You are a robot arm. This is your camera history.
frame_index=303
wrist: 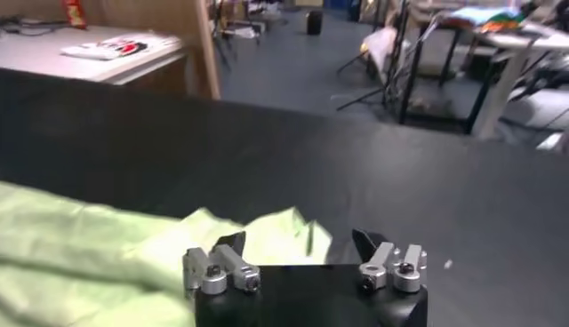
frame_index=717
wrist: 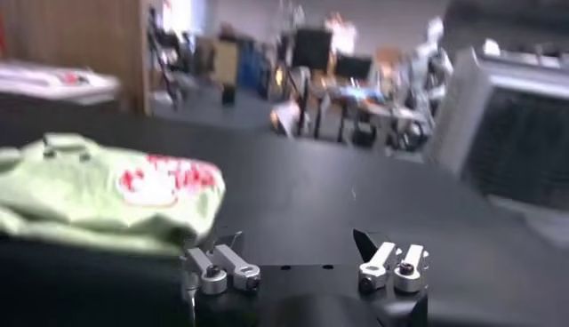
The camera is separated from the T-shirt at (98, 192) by 33 cm.
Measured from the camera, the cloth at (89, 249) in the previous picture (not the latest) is 29 cm away.
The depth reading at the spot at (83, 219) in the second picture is 29 cm.
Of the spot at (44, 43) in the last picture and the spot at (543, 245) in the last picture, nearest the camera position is the spot at (543, 245) in the last picture.
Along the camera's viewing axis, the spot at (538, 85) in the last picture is 102 cm out.
